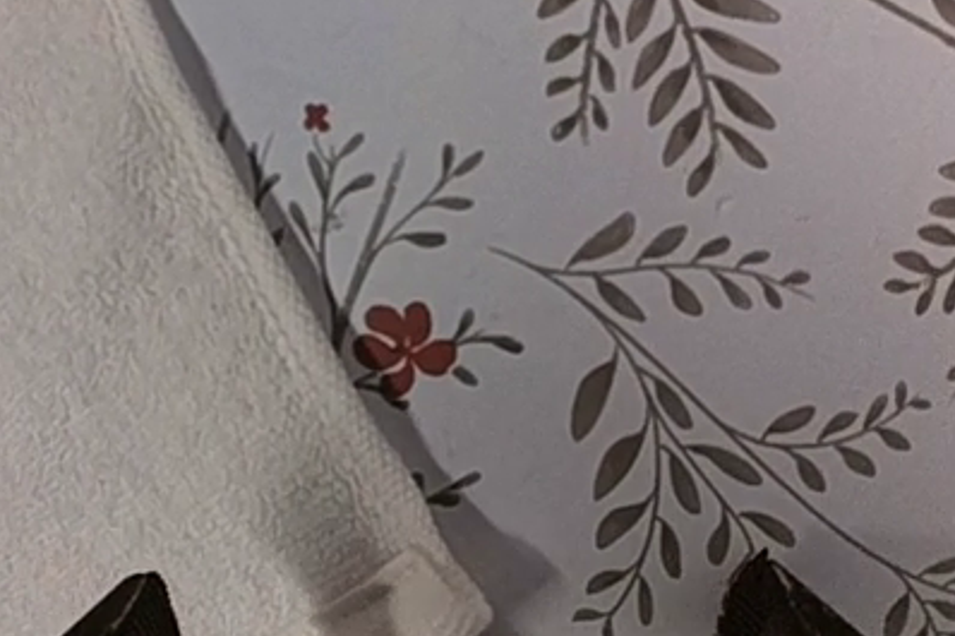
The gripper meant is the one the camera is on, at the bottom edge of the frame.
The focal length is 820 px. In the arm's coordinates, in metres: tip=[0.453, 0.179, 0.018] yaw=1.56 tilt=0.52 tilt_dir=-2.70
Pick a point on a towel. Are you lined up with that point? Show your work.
Towel: at (1, 361)
Spot straight below the gripper: (469, 584)
Offset right in the image: about -0.080 m
Offset up in the image: about 0.027 m
Image right, in the arm's axes = (cos(yaw), sin(yaw)) = (cos(1.56), sin(1.56)) = (0.011, 1.000)
Image up, in the arm's axes = (-sin(yaw), cos(yaw)) = (-1.000, 0.011)
Move = offset right * image right + offset up * image up = -0.080 * (0.011, 1.000) + 0.027 * (-1.000, 0.011) = (-0.028, -0.080) m
Goal = tip + move = (0.453, 0.179) + (-0.028, -0.080) = (0.425, 0.099) m
Length of the move = sqrt((-0.028)^2 + (-0.080)^2) = 0.085 m
Lined up (within 0.02 m)? 0.085 >= 0.02, so no
